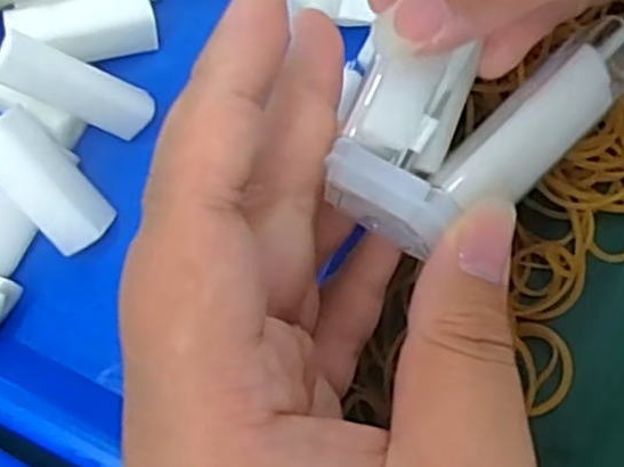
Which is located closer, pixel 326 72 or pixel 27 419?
pixel 326 72

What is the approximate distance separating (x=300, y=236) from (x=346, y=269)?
0.036 metres

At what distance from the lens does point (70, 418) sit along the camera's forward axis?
218 mm

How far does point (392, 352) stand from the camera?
0.239 meters

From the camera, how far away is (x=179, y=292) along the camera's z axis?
0.128 meters

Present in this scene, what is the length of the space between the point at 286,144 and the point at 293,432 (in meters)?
0.062

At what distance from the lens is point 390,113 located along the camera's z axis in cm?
15.8

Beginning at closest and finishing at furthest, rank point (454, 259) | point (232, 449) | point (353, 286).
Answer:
point (232, 449) < point (454, 259) < point (353, 286)

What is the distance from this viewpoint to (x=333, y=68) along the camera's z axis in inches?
7.04

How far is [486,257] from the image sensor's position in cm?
15.8

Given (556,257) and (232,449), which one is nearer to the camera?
(232,449)

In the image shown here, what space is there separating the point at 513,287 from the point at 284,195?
0.356 ft

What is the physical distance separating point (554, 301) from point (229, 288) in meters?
0.142

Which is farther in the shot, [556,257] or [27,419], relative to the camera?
[556,257]

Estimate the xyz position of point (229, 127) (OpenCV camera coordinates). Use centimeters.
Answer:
(-1.4, -1.9, 13.5)

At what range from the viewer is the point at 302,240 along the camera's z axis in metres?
0.165

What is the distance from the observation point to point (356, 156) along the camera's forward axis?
0.164 m

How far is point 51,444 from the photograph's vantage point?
0.702ft

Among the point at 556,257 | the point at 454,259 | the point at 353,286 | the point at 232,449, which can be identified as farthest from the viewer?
the point at 556,257

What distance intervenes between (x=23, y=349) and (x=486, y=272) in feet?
0.495

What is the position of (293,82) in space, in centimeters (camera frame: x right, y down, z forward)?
(-0.4, -3.3, 17.0)

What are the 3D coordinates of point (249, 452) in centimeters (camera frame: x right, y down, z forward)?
(-1.0, 3.6, 12.7)

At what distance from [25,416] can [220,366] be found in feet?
0.368
